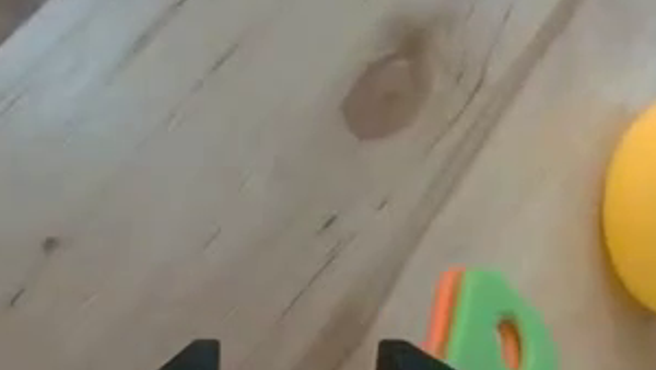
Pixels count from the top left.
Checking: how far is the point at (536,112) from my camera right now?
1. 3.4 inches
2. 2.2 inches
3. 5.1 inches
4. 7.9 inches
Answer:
4
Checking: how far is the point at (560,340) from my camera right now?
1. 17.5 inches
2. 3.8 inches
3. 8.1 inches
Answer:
3
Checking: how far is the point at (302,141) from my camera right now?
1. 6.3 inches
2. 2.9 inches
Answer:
1
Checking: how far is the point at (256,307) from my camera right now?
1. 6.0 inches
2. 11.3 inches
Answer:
1
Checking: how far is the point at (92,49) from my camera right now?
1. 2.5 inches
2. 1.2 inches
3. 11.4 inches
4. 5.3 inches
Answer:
4
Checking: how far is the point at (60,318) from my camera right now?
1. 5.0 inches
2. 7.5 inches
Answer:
1
